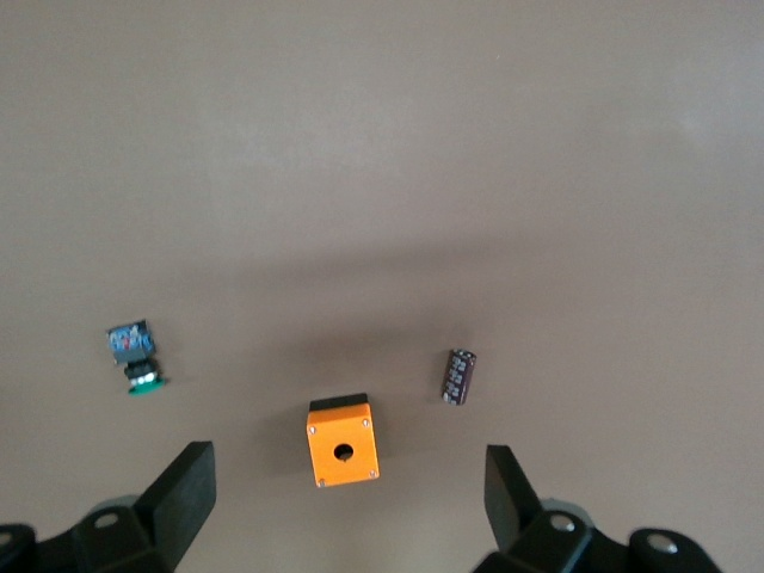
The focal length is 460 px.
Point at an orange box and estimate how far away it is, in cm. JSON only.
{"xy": [342, 442], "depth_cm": 51.3}
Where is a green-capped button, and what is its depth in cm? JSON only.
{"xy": [134, 356], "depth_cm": 50.0}
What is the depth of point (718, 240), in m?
0.58
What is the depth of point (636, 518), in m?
0.65
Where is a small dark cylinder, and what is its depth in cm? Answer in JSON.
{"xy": [460, 375], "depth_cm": 55.0}
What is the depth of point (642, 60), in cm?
52.1
